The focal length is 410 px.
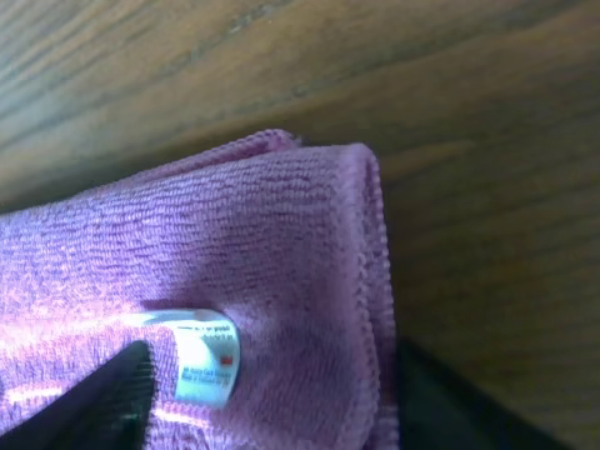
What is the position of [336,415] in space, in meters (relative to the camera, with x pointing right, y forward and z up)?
(0.008, 0.086, -0.040)

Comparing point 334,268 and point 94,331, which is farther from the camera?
point 94,331

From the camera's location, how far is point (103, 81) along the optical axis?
0.432 ft

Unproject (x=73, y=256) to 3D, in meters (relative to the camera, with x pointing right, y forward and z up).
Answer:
(-0.065, 0.111, -0.009)

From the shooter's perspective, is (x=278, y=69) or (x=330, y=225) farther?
(x=278, y=69)

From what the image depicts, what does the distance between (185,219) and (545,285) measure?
0.08 metres

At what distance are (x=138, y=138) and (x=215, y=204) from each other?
0.05 metres

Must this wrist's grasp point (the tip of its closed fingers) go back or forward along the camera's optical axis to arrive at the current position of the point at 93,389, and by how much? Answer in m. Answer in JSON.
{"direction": "back", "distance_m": 0.028}

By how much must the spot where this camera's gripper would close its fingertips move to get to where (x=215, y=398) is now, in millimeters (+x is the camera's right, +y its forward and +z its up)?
(-13, 6, -9)

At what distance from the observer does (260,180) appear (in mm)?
88

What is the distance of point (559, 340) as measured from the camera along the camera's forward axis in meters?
0.09

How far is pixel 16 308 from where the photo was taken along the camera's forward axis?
126mm

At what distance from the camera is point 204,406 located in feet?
0.33

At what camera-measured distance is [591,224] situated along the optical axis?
0.275 ft

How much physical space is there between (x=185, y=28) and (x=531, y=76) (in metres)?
0.09

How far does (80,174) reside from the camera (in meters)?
0.14

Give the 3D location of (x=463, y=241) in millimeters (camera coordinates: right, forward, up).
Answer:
(36, 92, -4)

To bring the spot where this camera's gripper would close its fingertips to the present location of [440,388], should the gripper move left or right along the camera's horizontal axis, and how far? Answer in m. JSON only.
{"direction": "right", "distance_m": 0.032}

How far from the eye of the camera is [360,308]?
8.3 cm

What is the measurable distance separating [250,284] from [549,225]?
0.211ft

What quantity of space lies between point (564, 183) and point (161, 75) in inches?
4.30

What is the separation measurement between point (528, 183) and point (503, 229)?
0.01 metres

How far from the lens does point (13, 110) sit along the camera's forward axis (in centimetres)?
15.1

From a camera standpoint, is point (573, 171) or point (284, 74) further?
point (284, 74)

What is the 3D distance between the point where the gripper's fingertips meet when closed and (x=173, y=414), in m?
0.03
